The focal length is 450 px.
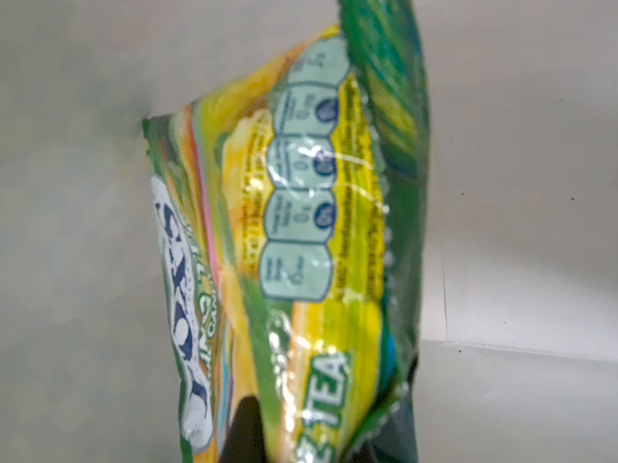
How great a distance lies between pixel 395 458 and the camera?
0.090 metres

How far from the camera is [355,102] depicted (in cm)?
7.3

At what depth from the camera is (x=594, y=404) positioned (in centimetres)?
24.3

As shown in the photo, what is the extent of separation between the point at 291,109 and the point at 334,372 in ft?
0.142

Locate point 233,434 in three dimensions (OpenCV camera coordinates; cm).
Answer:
(-1.3, 3.3, 8.5)

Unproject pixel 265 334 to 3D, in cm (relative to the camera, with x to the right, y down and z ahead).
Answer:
(-0.8, 1.7, 8.3)

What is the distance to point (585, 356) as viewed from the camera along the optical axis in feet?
0.825

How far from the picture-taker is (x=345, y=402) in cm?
8.0

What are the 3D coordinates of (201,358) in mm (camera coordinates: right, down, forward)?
(-35, 38, 151)

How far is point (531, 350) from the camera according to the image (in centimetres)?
26.6

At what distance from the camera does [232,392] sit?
112mm

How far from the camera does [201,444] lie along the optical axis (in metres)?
0.159

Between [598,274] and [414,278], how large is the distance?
23.0 centimetres

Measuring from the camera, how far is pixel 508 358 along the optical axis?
0.889 feet

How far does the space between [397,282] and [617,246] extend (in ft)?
0.793
